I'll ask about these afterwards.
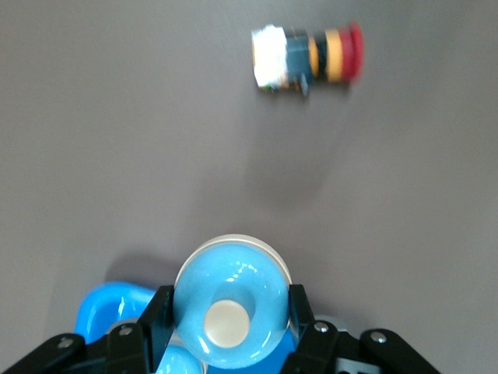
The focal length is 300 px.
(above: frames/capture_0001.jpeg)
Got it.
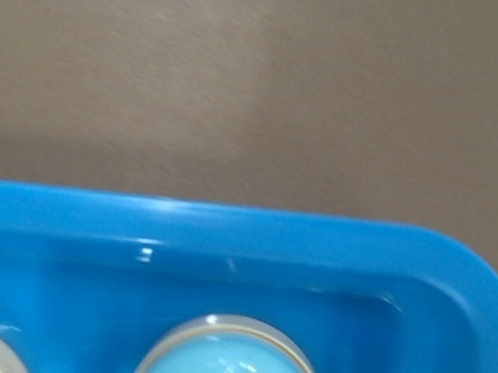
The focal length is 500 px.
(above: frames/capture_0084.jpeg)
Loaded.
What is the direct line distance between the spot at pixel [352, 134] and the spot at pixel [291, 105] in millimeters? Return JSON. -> {"answer_mm": 23}
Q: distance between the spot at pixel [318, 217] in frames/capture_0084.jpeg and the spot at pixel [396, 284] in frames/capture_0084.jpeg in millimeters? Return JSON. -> {"answer_mm": 32}
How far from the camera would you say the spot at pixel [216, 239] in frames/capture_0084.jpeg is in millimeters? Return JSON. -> {"answer_mm": 140}
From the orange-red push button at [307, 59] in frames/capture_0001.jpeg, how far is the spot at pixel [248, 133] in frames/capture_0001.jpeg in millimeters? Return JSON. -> {"answer_mm": 75}
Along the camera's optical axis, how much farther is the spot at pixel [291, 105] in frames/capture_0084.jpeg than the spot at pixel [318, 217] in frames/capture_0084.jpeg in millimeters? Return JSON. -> {"answer_mm": 32}
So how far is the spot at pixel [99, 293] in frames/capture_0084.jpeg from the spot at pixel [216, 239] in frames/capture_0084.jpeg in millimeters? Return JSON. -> {"answer_mm": 52}
